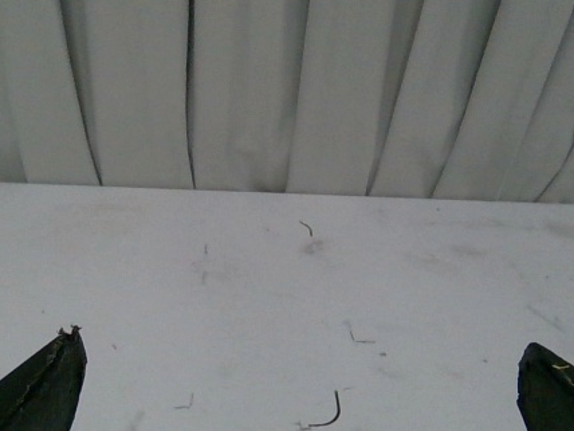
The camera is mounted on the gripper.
closest to lens, point [134, 381] or point [141, 98]: point [134, 381]
point [280, 249] z-depth: 59.1 cm
point [559, 185] minus point [149, 381] depth: 30.5 cm
3D dist point [559, 185] to point [239, 153]: 41.7 cm
point [545, 278] distance from lens: 58.5 cm
spatial distance point [149, 381] to point [280, 249]: 22.6 cm
